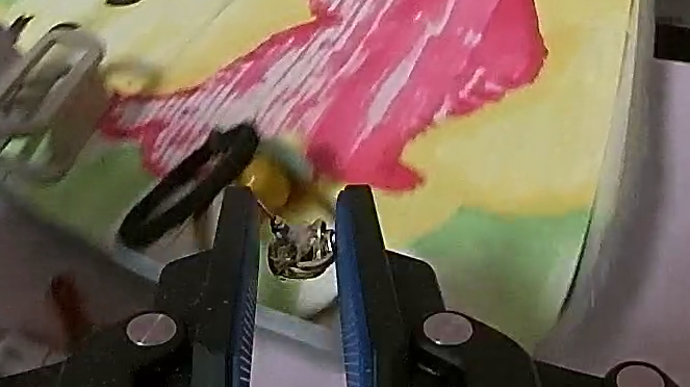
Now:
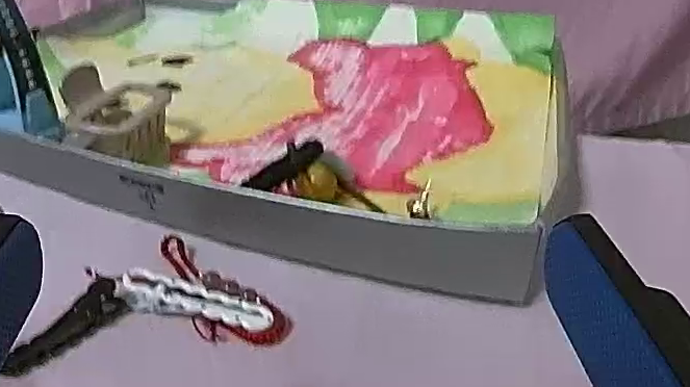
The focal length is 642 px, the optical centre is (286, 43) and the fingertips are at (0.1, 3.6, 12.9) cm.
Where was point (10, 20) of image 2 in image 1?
out of view
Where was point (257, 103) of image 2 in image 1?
[232, 13]
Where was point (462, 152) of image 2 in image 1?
[495, 101]
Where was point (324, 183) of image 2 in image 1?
[269, 186]
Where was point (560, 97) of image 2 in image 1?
out of view
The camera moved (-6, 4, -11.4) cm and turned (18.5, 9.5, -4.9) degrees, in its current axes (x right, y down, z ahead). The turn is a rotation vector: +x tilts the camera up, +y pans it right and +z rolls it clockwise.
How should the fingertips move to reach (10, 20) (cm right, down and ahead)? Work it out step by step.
Match in image 1: out of view, so can't triangulate
Depth by eye ≈ 31.3 cm
Right of the camera ≈ -14.4 cm
Down from the camera ≈ -1.2 cm
Offset = (right, down, depth) - fingertips = (-14.4, -1.2, 31.3) - (0.1, 3.6, 12.9) = (-14.5, -4.8, 18.4) cm
Between the fingers? no
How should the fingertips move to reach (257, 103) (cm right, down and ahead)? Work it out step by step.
Match in image 1: (232, 13)
Lens distortion: small
Without the rotation = (232, 13) rotated by (-18.5, -9.5, 4.9) degrees = (111, 218)
Shift in x = 111 - 257 = -146 px
Pixels from centre = 111 - 286 = -175 px
Depth = (focal length * move right - pixels from centre * move ahead) / shift = (642 * (-6) - (-175) * (-11.4)) / (-146) = (-3852 - 1995) / (-146) = -5847 / (-146) = 40.0 cm
Right of the camera = (x - centre x) * depth / focal length = (257 - 286) * 40.0 / 642 = -1.8 cm
Down from the camera = (y - centre y) * depth / focal length = (103 - 43) * 40.0 / 642 = 3.7 cm
Offset = (right, down, depth) - fingertips = (-1.8, 3.7, 40.0) - (0.1, 3.6, 12.9) = (-1.9, 0.1, 27.1) cm
Between the fingers? no
